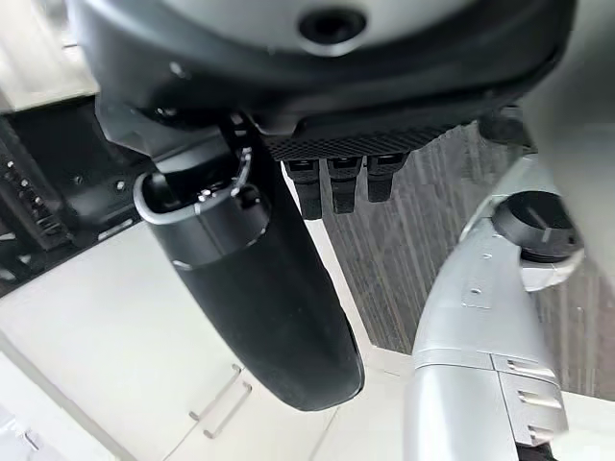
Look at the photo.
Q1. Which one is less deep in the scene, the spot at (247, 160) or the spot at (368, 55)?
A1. spot at (368, 55)

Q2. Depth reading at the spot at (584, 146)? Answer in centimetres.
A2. 12.0

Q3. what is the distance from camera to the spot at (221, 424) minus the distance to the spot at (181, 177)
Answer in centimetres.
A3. 58.1

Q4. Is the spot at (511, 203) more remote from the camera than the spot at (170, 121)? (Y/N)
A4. Y

